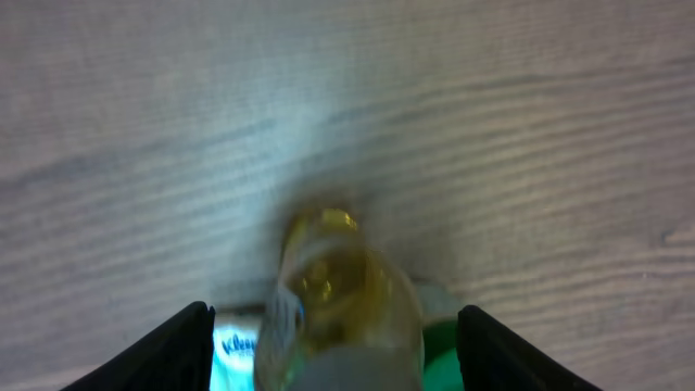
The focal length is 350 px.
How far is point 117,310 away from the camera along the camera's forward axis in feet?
0.65

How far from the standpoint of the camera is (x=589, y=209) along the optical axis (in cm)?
22.7

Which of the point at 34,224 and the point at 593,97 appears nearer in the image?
the point at 34,224

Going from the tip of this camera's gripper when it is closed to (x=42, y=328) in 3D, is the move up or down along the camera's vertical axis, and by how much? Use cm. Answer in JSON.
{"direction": "down", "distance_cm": 4.0}

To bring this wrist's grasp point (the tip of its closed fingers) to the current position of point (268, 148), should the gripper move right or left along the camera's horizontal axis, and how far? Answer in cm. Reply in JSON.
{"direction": "left", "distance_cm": 4.4}

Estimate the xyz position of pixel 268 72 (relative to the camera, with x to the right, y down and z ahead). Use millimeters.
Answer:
(-43, -70, 201)

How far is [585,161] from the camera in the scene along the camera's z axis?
22.5cm

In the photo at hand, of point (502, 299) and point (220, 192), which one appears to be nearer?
point (220, 192)

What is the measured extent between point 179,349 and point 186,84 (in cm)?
16.3

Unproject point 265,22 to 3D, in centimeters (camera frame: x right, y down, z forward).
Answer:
(-4.5, -9.8, 19.9)

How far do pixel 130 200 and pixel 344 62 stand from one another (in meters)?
0.14

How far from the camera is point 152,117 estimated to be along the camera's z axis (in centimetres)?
19.5

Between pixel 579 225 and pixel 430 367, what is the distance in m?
0.16

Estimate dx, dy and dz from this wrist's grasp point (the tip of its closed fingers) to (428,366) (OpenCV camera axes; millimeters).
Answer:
(31, 28, 32)

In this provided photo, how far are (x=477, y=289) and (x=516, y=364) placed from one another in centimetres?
16.7

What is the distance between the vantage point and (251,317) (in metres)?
0.20

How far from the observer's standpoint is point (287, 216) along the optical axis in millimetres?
206

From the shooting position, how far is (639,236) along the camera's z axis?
0.23m

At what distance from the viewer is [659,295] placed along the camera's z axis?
0.23 m

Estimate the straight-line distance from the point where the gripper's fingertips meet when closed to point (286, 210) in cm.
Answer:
11.9

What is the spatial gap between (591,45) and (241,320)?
27.0cm

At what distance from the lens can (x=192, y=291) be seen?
0.664 feet

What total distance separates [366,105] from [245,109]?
7.0 centimetres

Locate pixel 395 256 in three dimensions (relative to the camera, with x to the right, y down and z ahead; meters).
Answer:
(0.031, 0.038, 0.214)

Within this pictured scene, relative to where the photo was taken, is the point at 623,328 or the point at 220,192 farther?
the point at 623,328
